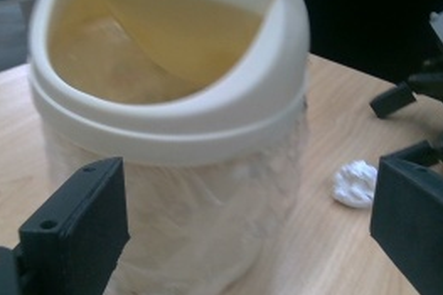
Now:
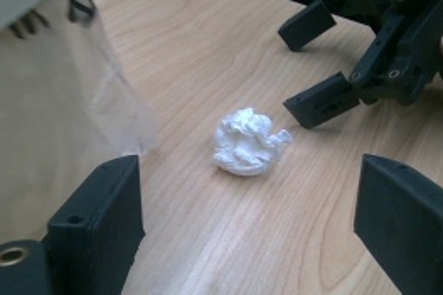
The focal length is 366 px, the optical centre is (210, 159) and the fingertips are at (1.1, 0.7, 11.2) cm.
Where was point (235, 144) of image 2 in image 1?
[350, 184]
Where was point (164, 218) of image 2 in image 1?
[302, 231]
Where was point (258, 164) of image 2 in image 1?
[367, 199]
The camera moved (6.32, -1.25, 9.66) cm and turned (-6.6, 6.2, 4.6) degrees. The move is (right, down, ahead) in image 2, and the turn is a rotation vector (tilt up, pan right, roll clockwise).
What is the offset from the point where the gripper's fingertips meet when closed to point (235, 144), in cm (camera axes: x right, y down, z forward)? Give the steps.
Same point in image 1: (350, 184)
Lens distortion: small
Without the rotation = (350, 184) rotated by (6.6, -6.2, -4.6) degrees = (306, 132)
Shift in x = 306 - 235 = 71 px
Pixels from centre = 306 - 210 = 96 px
Depth = (focal length * move right - pixels from centre * move ahead) / shift = (366 * 6.32 - 96 * 9.66) / 71 = (2313.12 - 927.36) / 71 = 1385.76 / 71 = 19.5 cm
Right of the camera = (x - centre x) * depth / focal length = (235 - 210) * 19.5 / 366 = 1.3 cm
Down from the camera = (y - centre y) * depth / focal length = (144 - 159) * 19.5 / 366 = -0.8 cm
From the fingertips = (right, down, depth) - fingertips = (1.3, -0.8, 19.5) - (1.1, 0.7, 11.2) = (0.2, -1.5, 8.3) cm
Between the fingers? no
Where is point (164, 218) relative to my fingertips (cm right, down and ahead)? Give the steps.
Same point in image 1: (302, 231)
Lens distortion: small
Without the rotation = (302, 231) rotated by (6.6, -6.2, -4.6) degrees = (263, 181)
Shift in x = 263 - 164 = 99 px
Pixels from centre = 263 - 210 = 53 px
Depth = (focal length * move right - pixels from centre * move ahead) / shift = (366 * 6.32 - 53 * 9.66) / 99 = (2313.12 - 511.98) / 99 = 1801.14 / 99 = 18.2 cm
Right of the camera = (x - centre x) * depth / focal length = (164 - 210) * 18.2 / 366 = -2.3 cm
Down from the camera = (y - centre y) * depth / focal length = (218 - 159) * 18.2 / 366 = 2.9 cm
From the fingertips = (right, down, depth) - fingertips = (-2.3, 2.9, 18.2) - (1.1, 0.7, 11.2) = (-3.4, 2.2, 7.0) cm
Between the fingers? no
